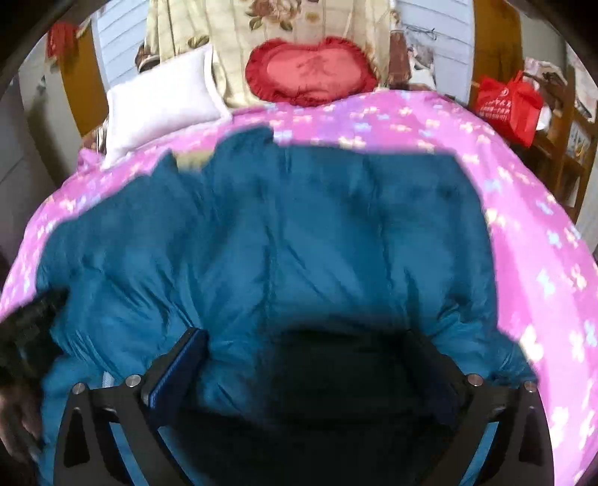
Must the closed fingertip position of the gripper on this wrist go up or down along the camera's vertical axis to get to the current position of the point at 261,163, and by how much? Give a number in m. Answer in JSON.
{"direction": "up", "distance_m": 0.146}

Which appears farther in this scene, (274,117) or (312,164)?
(274,117)

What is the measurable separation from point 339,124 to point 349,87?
14.92 inches

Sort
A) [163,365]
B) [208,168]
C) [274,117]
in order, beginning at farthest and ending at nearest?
[274,117], [208,168], [163,365]

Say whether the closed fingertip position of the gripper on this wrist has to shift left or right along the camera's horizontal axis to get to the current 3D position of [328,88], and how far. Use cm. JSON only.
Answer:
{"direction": "right", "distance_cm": 8.9}

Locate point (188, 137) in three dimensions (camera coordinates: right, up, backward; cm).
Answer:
(-27.5, 31.6, -45.4)

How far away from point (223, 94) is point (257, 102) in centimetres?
12.7

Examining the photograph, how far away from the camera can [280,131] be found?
0.38 m

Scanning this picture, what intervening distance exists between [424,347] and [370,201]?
0.13 metres

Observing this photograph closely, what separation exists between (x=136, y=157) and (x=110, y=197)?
0.32 meters

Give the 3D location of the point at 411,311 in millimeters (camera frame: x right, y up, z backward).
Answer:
(66, -27, -124)

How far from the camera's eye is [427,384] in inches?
2.95

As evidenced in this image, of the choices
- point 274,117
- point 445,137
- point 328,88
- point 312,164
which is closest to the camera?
point 312,164

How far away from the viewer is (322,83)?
22.76 inches

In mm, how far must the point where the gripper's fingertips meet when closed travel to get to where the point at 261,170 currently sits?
168

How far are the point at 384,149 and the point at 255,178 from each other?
21.9 cm

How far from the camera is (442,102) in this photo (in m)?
0.52

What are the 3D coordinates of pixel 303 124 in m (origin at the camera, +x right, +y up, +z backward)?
(0.005, 0.283, -0.401)

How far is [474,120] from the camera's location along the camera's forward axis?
14.71 inches

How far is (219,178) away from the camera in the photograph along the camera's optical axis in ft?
0.75

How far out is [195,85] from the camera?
479 mm

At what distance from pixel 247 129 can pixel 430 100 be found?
26.74 inches

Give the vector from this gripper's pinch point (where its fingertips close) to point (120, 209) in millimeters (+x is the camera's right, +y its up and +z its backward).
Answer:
(-234, 109, -94)

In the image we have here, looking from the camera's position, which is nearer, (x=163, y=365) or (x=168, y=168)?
(x=163, y=365)

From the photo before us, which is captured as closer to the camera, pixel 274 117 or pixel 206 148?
pixel 206 148

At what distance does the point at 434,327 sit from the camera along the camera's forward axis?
11.6cm

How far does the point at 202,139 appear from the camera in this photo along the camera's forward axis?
0.42m
